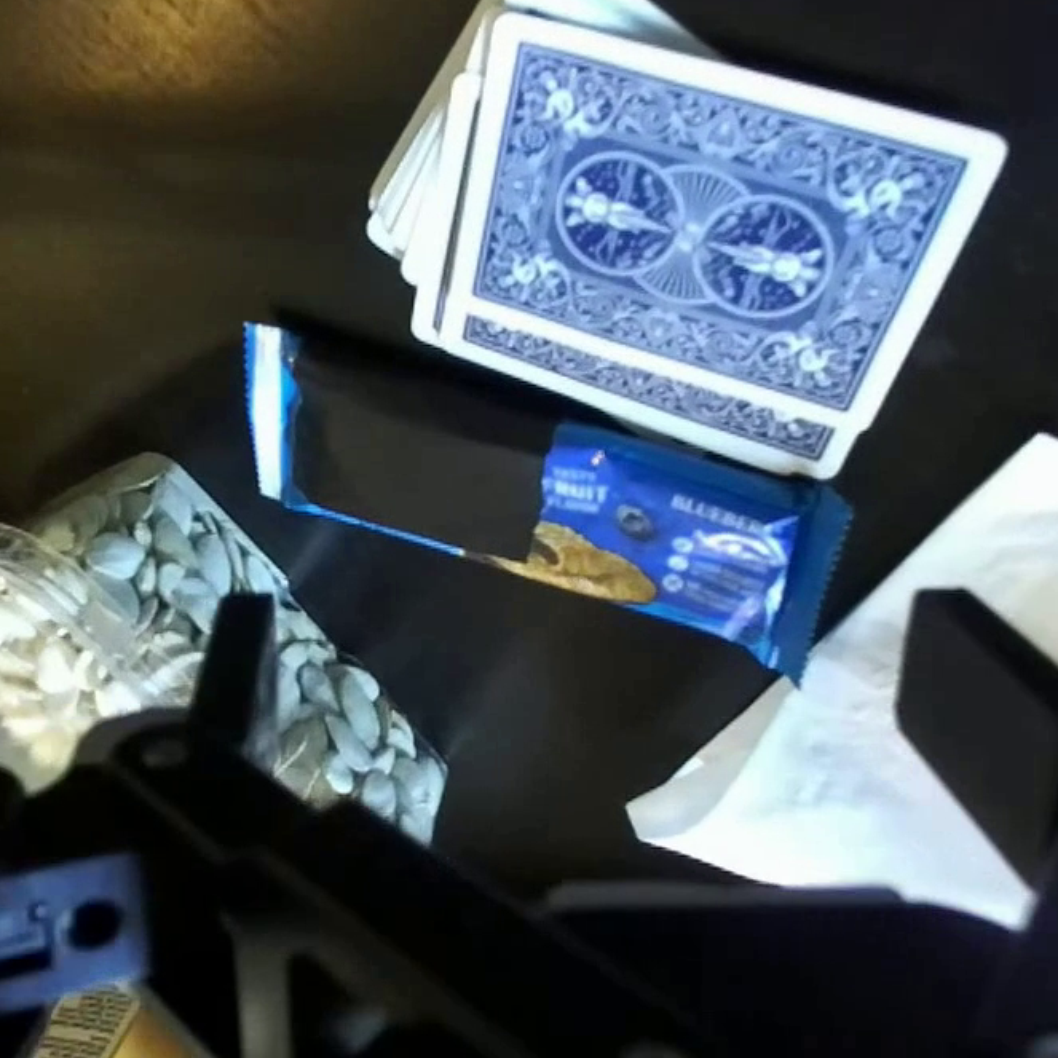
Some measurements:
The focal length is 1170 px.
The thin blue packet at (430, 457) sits 27.3 cm from the camera.
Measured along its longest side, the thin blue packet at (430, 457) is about 14.0 cm.
